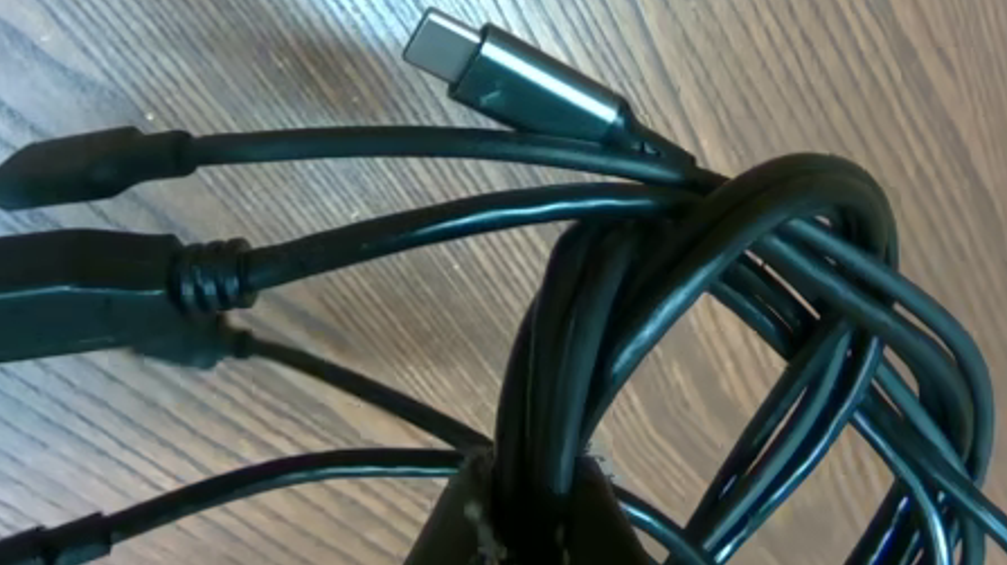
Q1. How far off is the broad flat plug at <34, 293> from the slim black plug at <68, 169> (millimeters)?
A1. That's roughly 18 millimeters.

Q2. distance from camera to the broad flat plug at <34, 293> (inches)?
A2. That's 4.1 inches.

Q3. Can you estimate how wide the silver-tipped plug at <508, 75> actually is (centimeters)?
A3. I'd estimate 1.1 centimeters.

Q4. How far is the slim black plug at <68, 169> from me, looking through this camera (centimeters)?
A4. Close to 10.6 centimeters.

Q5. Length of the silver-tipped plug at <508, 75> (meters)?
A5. close to 0.034 meters

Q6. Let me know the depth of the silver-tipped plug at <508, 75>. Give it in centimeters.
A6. 9.5 centimeters from the camera.

